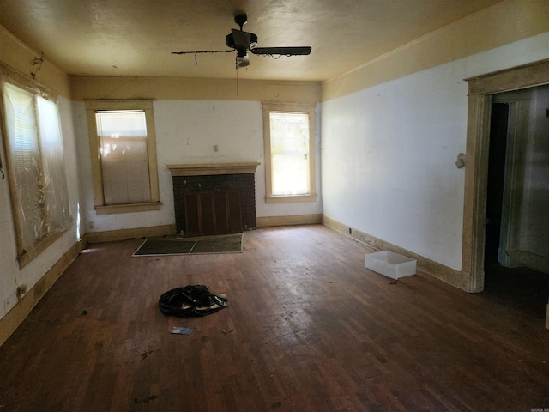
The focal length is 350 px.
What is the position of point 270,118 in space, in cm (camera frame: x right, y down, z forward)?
(-8, -170, 686)

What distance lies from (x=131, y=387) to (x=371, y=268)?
3107 mm

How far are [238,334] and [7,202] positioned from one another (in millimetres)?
2458

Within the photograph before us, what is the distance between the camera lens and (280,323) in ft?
10.3

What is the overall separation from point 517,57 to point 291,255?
3.49 metres

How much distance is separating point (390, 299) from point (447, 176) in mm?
1513

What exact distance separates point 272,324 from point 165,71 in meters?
4.55

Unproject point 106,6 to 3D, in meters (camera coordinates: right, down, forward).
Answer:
(-1.45, -1.73, 3.04)

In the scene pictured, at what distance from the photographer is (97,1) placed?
292cm

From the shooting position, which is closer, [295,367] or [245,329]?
[295,367]

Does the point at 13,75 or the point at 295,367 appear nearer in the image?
the point at 295,367

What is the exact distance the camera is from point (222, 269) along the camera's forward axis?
4684 mm

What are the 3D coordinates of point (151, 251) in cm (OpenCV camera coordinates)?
(-195, 71, 556)

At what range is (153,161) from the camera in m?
6.33

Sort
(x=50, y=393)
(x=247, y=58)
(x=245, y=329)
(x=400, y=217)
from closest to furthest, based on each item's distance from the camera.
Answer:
(x=50, y=393)
(x=245, y=329)
(x=247, y=58)
(x=400, y=217)

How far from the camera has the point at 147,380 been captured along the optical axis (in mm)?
2389

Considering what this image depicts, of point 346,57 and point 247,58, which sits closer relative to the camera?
point 247,58

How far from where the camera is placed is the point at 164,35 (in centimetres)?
386

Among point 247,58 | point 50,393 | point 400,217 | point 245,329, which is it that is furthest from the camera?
point 400,217

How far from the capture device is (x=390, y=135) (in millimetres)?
4848

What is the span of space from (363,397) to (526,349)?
1.41 metres

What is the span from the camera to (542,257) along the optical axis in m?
4.19

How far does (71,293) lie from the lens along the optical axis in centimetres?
397
